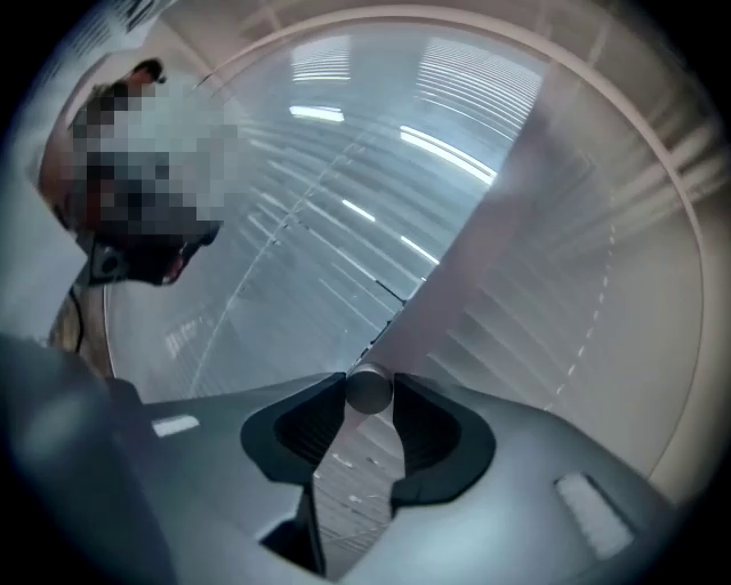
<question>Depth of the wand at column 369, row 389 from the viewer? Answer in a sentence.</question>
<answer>By my estimate, the wand at column 369, row 389 is 10.3 centimetres from the camera.</answer>
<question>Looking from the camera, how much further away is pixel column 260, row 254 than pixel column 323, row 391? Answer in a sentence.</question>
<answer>The camera's distance to pixel column 260, row 254 is greater than its distance to pixel column 323, row 391 by 8.8 centimetres.</answer>
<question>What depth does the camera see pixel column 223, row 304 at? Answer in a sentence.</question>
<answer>Pixel column 223, row 304 lies at roughly 17.0 centimetres from the camera.</answer>
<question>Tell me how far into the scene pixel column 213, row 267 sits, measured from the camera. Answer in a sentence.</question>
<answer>The camera is separated from pixel column 213, row 267 by 18.0 centimetres.</answer>
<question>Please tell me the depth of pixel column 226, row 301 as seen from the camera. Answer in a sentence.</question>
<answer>The z-distance from the camera to pixel column 226, row 301 is 17.0 centimetres.</answer>
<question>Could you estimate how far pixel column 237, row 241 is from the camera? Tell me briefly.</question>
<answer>The depth at pixel column 237, row 241 is 17.7 centimetres.</answer>
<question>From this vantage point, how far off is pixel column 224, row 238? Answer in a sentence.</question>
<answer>Looking through the camera, pixel column 224, row 238 is about 18.2 centimetres away.</answer>
